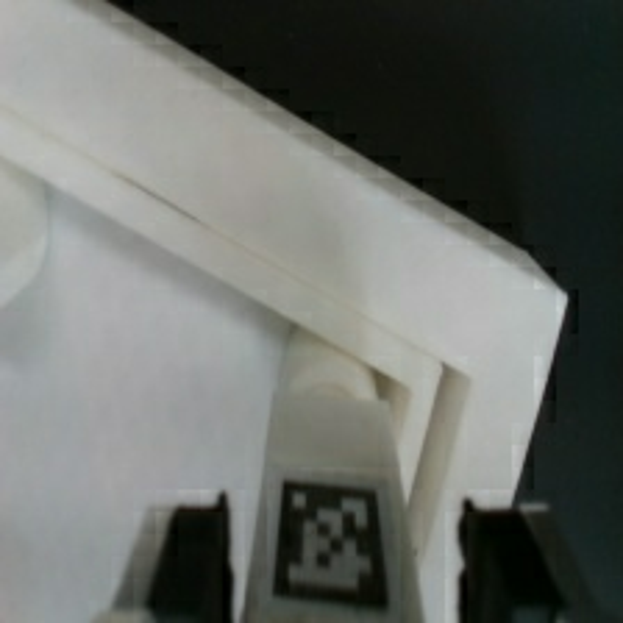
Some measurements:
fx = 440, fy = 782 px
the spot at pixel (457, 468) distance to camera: 13 centimetres
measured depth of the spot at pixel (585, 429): 15 centimetres
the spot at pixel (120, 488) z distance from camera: 16 centimetres
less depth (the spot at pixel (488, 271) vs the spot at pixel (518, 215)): The spot at pixel (488, 271)
